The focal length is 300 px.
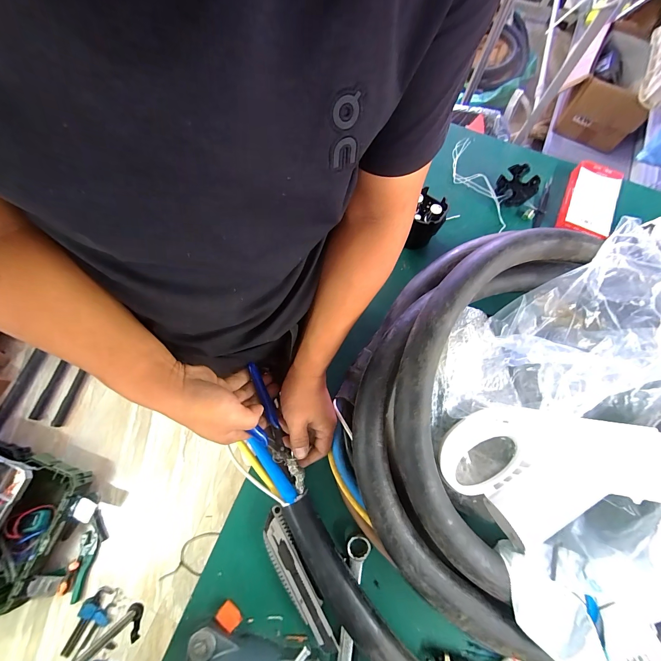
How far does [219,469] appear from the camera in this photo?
1211 mm

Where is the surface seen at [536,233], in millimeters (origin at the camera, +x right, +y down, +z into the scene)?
(255, -120, 368)

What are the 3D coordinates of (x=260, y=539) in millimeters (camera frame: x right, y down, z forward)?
(-93, 277, 395)

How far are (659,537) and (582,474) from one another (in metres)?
0.089

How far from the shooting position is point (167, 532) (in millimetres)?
1144

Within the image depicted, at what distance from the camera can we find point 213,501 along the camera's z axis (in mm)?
1178

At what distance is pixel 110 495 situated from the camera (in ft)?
3.852

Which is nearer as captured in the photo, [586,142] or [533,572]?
[533,572]

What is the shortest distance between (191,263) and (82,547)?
1492 millimetres

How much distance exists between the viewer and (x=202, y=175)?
16.4 centimetres

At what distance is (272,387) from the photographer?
15.99 inches

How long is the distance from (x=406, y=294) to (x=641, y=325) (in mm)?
271

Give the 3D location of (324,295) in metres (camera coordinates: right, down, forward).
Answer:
(-0.007, -0.041, 0.344)

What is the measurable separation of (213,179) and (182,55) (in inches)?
2.04

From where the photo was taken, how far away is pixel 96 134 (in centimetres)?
14.4

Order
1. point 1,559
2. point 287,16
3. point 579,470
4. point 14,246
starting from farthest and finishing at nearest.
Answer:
1. point 1,559
2. point 579,470
3. point 14,246
4. point 287,16

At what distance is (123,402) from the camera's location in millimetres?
1275

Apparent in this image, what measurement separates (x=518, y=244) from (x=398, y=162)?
8.00 inches

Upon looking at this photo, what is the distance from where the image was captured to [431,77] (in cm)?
19.5

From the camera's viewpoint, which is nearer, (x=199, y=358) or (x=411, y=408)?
(x=411, y=408)

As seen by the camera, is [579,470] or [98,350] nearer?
[98,350]

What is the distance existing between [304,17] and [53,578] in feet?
5.596

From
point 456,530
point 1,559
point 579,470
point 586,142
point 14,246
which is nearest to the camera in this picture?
point 14,246
